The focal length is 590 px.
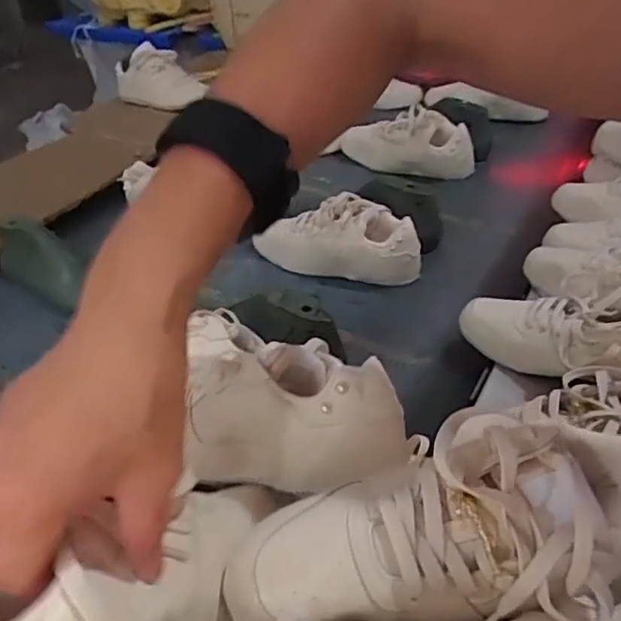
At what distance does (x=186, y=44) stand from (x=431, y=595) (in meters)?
2.074

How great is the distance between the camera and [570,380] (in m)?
0.540

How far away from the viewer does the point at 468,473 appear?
0.310 m

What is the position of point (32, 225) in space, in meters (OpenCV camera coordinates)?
(-0.404, -0.123, 0.859)

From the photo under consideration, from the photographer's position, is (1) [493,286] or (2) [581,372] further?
(1) [493,286]

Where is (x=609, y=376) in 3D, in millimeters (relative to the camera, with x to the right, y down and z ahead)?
(271, 60, 535)

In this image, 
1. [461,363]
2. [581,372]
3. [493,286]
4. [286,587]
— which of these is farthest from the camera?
[493,286]

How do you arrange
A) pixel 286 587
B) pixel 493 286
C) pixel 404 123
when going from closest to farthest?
pixel 286 587, pixel 493 286, pixel 404 123

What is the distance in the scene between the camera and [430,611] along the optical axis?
297 millimetres

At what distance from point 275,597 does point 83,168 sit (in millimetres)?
1234

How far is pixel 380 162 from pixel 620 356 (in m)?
0.629

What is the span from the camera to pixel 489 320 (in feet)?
2.104

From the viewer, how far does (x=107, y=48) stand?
7.876ft

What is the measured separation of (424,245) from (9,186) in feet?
3.178

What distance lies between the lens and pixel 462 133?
106.4 centimetres

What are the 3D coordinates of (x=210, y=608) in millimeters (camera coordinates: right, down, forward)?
(-50, 151, 299)

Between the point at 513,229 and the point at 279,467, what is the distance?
2.245 ft

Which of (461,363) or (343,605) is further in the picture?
(461,363)

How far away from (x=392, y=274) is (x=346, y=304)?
0.280 ft

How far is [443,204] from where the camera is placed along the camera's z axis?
3.236ft

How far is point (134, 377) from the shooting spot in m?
0.218

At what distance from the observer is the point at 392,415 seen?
15.11 inches

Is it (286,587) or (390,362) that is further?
(390,362)
